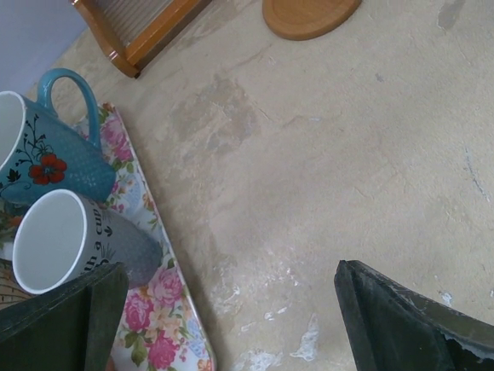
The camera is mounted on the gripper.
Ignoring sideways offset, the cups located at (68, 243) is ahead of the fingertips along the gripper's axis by 0.082 meters.
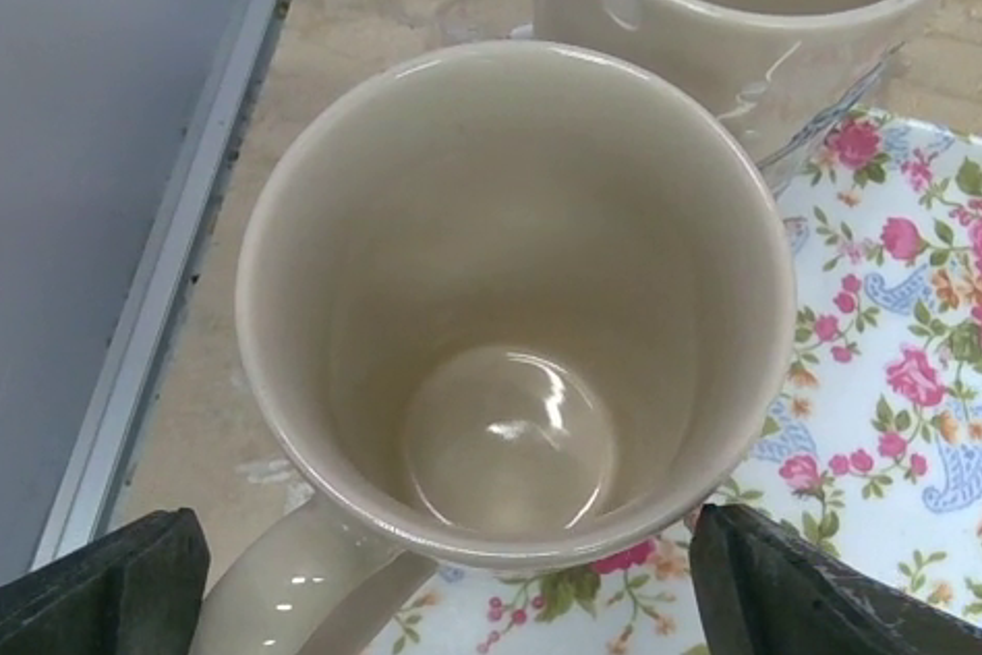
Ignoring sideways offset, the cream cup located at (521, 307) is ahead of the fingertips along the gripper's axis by 0.095 meters.
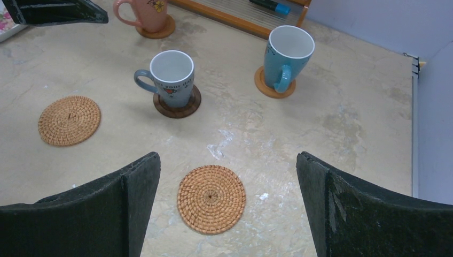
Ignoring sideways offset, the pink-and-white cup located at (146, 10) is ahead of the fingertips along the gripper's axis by 0.394 meters.
